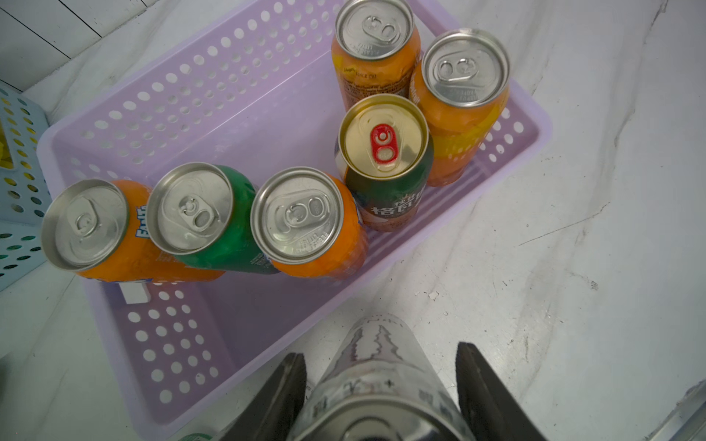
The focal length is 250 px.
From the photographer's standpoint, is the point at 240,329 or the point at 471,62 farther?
the point at 240,329

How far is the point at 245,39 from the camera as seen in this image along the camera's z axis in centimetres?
23.7

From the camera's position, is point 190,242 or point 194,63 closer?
point 190,242

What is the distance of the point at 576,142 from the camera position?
25.2 cm

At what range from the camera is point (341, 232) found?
0.439 ft

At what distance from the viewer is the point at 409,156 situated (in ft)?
0.47

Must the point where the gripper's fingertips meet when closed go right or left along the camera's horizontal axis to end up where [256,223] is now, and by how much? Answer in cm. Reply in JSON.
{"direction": "left", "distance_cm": 6.0}

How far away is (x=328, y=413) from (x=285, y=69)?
0.30 m

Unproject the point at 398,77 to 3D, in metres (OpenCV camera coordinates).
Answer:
(0.023, -0.092, 0.169)

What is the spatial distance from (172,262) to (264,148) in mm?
140

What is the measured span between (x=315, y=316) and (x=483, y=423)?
0.392ft

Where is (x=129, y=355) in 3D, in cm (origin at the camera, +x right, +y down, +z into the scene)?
(-15.5, 8.3, 16.3)

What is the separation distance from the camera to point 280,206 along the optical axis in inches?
5.43

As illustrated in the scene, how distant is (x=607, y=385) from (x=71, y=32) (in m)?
0.70

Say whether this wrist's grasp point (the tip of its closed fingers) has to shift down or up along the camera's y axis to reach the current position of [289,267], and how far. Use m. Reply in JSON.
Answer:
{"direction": "up", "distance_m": 0.027}

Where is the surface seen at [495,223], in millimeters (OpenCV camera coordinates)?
(127, 2, 242)

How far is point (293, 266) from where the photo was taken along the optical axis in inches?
5.36

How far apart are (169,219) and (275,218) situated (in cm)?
6.6

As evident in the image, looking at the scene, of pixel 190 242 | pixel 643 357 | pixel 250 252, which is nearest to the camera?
pixel 190 242

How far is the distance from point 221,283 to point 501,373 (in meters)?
0.27

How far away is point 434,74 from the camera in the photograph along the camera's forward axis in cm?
14.9

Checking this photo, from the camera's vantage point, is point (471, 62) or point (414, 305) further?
point (414, 305)

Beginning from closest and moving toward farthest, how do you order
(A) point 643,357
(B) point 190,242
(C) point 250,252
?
(B) point 190,242 → (C) point 250,252 → (A) point 643,357

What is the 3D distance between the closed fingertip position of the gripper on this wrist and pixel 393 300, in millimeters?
144

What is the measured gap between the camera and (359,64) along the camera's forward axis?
0.16m

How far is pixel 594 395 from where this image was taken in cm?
21.1

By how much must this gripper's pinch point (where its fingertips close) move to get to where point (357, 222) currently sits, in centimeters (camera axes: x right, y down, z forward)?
(-0.5, -5.0, 6.0)
